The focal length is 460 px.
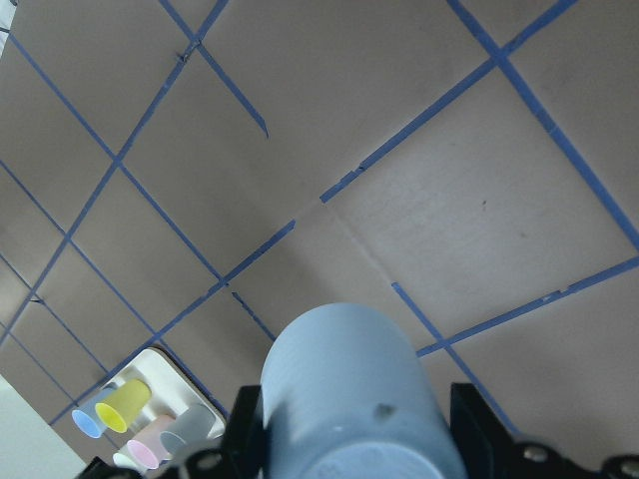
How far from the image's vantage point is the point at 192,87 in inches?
22.61

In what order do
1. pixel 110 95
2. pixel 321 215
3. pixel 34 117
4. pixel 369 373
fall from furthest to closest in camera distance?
pixel 34 117, pixel 110 95, pixel 321 215, pixel 369 373

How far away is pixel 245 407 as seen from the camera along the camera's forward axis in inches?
5.38

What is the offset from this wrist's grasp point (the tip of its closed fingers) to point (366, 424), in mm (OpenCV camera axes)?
(0, -11, -39)

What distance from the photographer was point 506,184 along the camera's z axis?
18.40 inches

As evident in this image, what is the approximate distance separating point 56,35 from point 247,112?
31.1 cm

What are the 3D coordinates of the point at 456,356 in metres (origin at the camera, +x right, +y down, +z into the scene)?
(0.168, 0.153, 0.589)

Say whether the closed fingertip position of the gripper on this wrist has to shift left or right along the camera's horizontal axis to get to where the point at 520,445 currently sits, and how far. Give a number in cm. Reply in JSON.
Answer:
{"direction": "right", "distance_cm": 3.7}

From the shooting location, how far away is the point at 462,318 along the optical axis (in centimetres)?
56.1

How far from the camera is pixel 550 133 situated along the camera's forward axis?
43.0 centimetres

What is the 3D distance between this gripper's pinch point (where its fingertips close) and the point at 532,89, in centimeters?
37.1

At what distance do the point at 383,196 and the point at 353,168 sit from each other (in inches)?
1.86

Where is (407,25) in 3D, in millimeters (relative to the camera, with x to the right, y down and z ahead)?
(79, -202, 440)

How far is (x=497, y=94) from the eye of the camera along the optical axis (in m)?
0.434

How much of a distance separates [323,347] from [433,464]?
0.175ft

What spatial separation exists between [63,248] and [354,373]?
868mm

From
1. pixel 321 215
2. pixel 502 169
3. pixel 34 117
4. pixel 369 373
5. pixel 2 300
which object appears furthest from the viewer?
pixel 2 300

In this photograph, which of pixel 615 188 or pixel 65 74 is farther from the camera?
pixel 65 74

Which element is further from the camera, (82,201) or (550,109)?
(82,201)

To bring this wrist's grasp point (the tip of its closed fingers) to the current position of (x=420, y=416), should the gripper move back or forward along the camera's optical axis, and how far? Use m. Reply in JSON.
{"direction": "back", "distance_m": 0.033}

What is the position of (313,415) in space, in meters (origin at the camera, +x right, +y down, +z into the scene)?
(-0.003, 0.049, 0.127)

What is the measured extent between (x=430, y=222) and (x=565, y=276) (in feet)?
0.494

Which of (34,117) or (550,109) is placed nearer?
(550,109)

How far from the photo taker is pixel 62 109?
688 mm

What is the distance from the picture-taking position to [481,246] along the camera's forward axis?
0.509 meters

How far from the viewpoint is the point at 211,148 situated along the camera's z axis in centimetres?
60.4

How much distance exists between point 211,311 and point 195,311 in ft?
0.118
